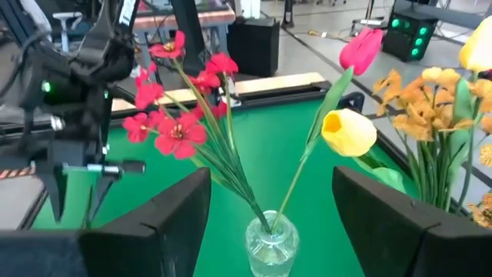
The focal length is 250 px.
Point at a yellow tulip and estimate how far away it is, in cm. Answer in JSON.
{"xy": [349, 131], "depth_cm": 17.2}
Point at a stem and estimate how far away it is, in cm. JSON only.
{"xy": [277, 216], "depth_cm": 32.0}
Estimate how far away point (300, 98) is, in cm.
76.7
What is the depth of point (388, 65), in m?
3.086
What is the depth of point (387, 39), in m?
3.366
